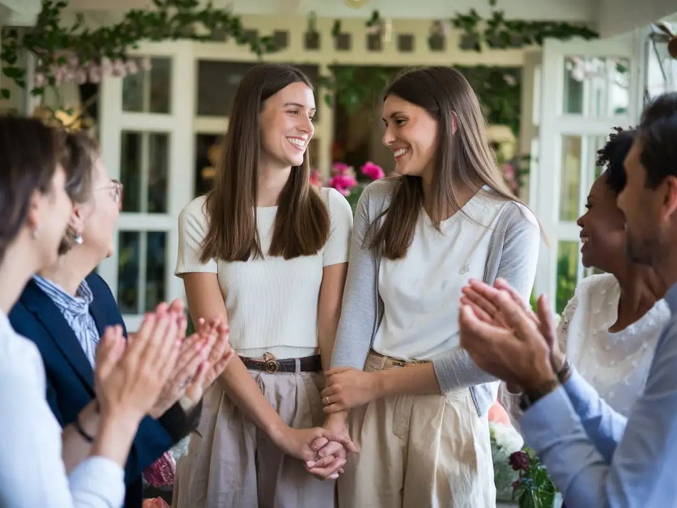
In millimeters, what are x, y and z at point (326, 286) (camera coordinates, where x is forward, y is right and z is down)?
(2248, -31, 85)

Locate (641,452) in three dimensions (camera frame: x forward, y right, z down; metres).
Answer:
(1.20, 0.42, 0.27)

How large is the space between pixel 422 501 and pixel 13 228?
1.20 m

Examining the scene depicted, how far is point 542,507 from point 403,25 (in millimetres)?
5383

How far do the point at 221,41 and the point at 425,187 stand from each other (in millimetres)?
3844

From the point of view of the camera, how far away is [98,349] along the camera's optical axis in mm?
1358

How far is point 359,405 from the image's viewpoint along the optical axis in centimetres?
207

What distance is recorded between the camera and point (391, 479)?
81.1 inches

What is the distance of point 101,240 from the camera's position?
5.44 feet

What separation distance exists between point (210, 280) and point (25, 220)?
1.00 metres

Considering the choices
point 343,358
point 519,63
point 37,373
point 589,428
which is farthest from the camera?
point 519,63

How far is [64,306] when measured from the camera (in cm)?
165

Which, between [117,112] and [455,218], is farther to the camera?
[117,112]

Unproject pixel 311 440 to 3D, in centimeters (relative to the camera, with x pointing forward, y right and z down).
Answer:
(206, -6, 44)

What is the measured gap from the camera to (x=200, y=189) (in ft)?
27.1

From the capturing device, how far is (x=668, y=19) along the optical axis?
4.64 meters

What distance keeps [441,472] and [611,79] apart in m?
4.31

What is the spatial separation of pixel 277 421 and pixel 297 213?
541mm

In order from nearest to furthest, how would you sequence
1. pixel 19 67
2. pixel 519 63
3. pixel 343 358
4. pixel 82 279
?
pixel 82 279
pixel 343 358
pixel 19 67
pixel 519 63

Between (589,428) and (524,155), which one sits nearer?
(589,428)

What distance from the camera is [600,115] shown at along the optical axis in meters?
5.73

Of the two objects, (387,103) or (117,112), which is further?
(117,112)

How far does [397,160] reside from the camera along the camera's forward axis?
2164 millimetres
